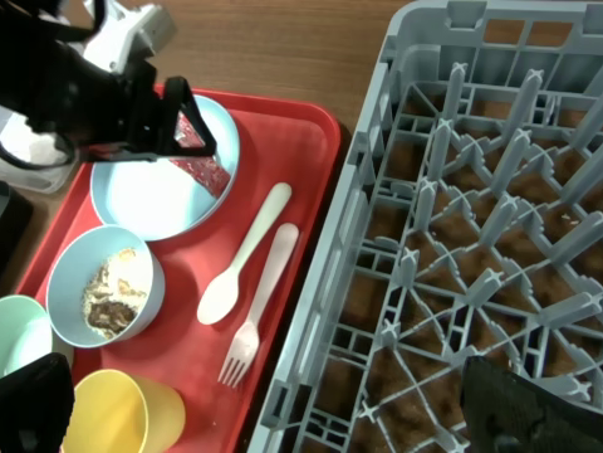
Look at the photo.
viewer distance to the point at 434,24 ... 36 cm
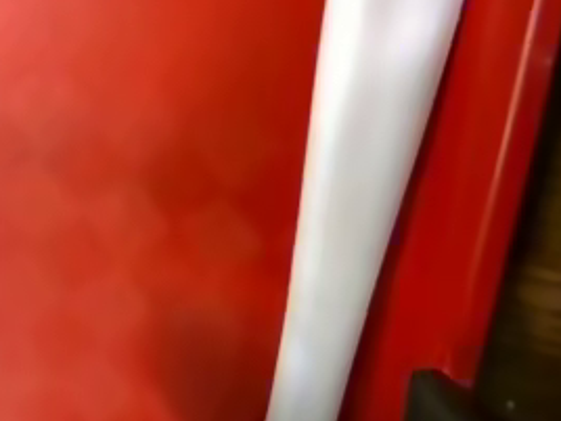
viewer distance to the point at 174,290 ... 13 cm
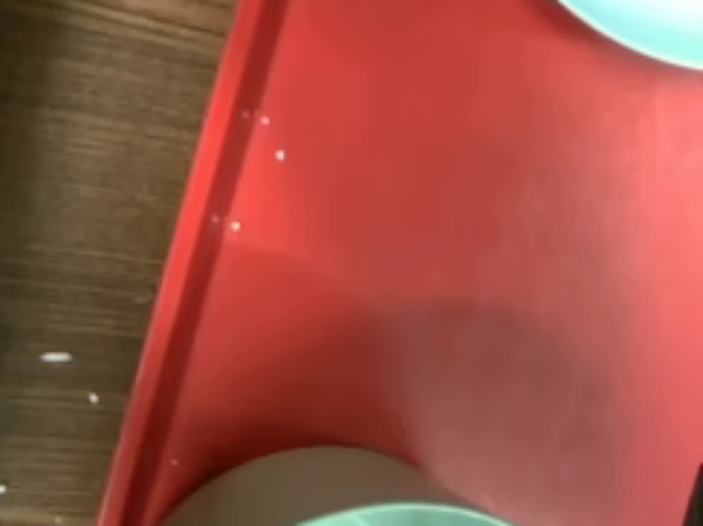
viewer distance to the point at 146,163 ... 21 cm
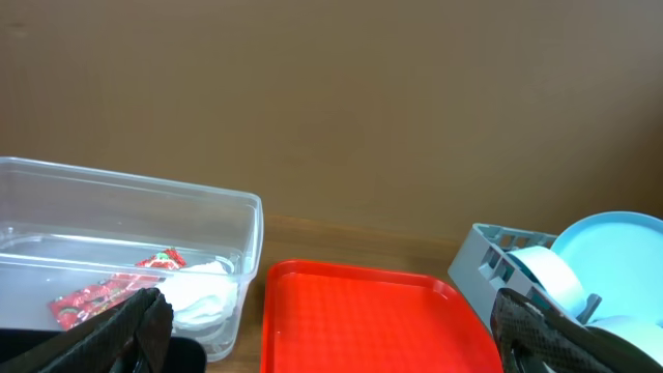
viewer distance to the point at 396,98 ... 60 cm
